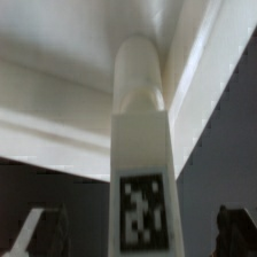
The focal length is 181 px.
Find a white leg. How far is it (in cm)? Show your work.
Position in the image: (140, 126)
Edge pixels: (111, 147), (171, 147)
Size in the image = 171 − 111 = 60 px
Actual size ≈ 3.1 cm
Distance = focal length × actual size ÷ size in the image = 181 × 3.1 ÷ 60 = 9.4 cm
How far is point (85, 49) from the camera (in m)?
0.124
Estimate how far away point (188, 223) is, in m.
0.246
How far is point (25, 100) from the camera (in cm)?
11.8
